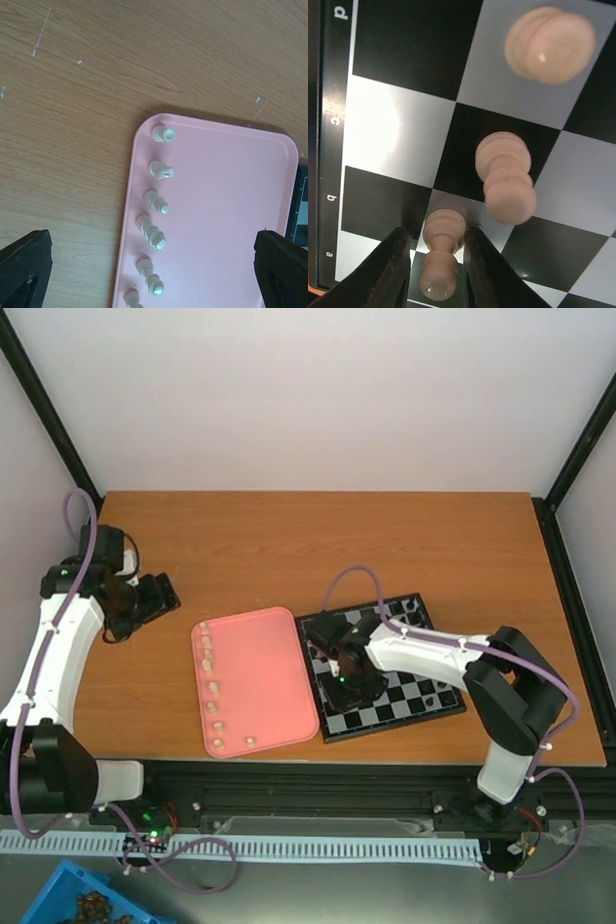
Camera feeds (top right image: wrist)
In the gripper's frame, what is the left/right and up/down move toward the board at [397, 133]?
Answer:
0.5 in to the left; 1.7 in up
What is the depth value of the cream pawn at [442, 256]?
Answer:
3.1 in
